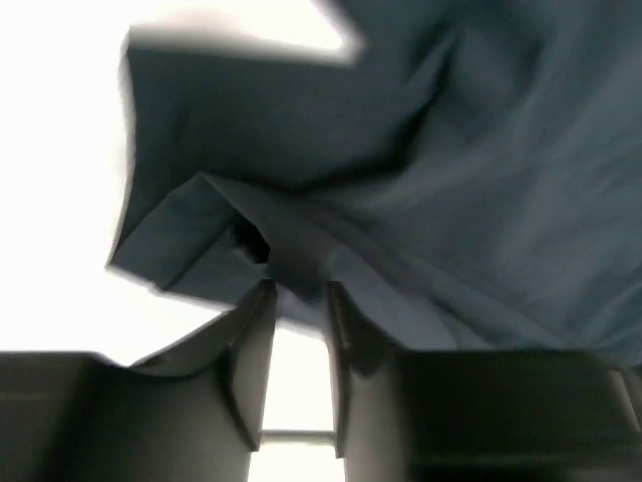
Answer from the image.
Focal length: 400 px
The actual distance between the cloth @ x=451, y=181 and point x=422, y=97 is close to 2 inches.
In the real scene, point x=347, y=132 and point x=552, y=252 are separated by 7 inches, point to point.
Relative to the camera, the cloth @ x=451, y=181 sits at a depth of 8 inches.
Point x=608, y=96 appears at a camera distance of 7 inches.
